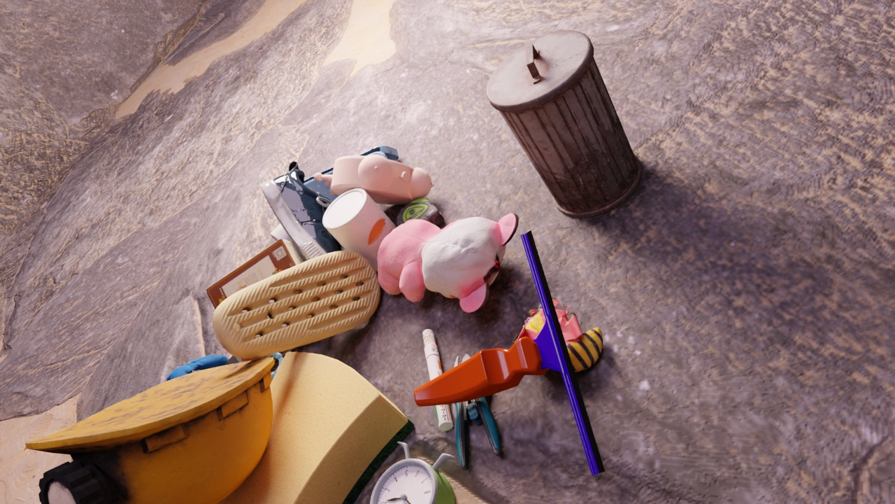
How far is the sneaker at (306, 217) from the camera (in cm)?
101.1
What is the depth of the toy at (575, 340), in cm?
69.4
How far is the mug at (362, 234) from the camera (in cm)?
96.9
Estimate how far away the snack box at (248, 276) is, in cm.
96.1
